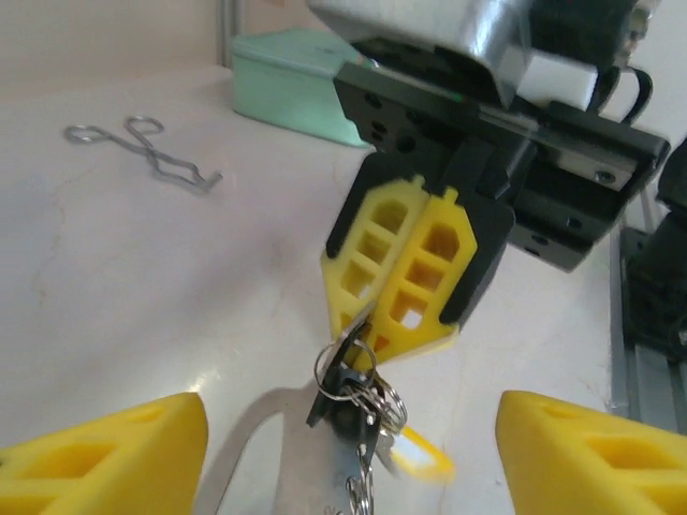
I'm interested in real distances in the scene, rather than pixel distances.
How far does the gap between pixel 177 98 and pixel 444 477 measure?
607 millimetres

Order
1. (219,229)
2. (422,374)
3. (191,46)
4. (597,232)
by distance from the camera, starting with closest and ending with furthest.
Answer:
(597,232), (422,374), (219,229), (191,46)

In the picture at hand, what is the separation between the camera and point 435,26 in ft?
0.25

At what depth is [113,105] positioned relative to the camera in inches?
21.96

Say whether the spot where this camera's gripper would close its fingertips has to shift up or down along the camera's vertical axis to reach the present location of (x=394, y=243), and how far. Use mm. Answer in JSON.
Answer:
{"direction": "up", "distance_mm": 39}

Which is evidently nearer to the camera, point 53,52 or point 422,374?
point 422,374

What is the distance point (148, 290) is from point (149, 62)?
0.59 metres

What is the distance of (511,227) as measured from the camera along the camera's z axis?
0.395 ft

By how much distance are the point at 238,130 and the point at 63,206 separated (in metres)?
0.25

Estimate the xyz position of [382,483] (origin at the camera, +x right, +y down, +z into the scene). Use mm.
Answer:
(19, 111, 206)

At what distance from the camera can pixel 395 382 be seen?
10.08 inches

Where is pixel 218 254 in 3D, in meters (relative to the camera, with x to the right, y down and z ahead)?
(-0.099, -0.002, 0.332)

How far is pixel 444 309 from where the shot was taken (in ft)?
0.41

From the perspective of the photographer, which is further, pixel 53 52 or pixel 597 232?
pixel 53 52

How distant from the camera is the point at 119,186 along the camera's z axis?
394 millimetres

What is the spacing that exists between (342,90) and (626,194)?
0.10 m

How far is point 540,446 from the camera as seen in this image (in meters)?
0.07

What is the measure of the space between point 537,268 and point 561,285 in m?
0.03

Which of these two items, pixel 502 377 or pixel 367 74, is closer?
pixel 367 74

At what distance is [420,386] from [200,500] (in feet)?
0.44

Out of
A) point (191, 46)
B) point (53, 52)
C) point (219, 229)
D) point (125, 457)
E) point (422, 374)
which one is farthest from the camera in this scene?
point (191, 46)

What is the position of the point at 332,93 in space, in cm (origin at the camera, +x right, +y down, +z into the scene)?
(-1.5, -20.1, 52.0)

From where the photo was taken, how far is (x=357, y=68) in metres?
0.14

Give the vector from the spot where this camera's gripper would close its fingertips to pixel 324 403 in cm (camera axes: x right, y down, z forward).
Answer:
(-0.8, 1.2, 4.2)

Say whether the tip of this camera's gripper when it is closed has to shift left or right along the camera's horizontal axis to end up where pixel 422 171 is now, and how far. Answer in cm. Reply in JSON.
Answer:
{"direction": "right", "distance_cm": 2.3}

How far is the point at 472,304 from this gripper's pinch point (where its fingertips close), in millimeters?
55

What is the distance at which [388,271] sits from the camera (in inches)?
5.26
